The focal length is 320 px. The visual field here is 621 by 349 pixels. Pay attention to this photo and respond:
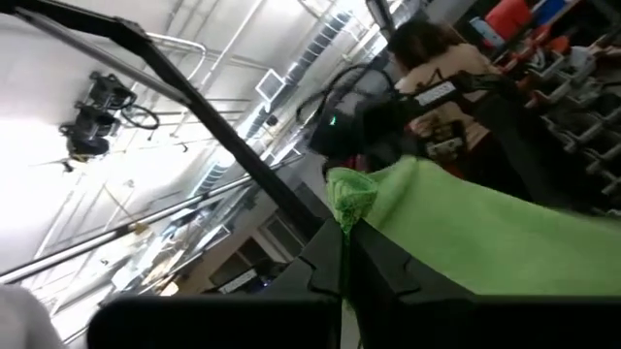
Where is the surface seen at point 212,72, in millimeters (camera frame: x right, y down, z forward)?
(-1116, -1185, 3533)

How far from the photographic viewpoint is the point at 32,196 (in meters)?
2.987

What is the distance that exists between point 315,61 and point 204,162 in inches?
90.45

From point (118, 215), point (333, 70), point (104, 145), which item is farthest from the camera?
point (333, 70)

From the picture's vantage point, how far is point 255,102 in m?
4.783

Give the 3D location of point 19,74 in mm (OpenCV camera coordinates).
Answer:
(-2041, -720, 2174)

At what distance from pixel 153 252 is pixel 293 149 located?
272.2cm

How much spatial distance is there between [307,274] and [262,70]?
463.2cm

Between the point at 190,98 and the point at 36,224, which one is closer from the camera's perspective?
the point at 190,98

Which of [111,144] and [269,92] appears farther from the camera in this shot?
[269,92]

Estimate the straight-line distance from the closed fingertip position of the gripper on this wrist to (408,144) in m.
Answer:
0.288

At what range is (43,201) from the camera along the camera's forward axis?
123.10 inches

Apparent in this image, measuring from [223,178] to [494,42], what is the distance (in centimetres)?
433.1

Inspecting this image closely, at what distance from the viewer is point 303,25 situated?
421.9 cm

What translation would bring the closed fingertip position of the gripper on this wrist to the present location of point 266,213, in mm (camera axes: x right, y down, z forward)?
(-784, 608, 5246)

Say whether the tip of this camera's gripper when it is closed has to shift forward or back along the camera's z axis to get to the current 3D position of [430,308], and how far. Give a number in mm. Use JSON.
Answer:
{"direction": "back", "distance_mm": 63}

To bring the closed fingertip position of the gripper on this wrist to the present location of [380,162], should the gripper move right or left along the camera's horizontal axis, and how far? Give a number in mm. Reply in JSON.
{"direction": "right", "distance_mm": 72}

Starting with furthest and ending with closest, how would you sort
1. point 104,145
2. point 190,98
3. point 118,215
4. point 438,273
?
point 118,215 > point 104,145 > point 190,98 > point 438,273

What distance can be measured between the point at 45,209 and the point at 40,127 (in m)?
1.109

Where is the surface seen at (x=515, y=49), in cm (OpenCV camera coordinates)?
(129.2, -80.6, 196.7)

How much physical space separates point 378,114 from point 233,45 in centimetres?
350.4

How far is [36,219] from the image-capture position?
322.3 centimetres

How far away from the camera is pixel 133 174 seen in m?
3.880

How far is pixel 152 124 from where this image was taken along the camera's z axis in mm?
3497

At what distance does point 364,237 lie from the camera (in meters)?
0.087

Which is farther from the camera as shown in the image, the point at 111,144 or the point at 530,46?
the point at 111,144

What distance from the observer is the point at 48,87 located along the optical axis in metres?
2.409
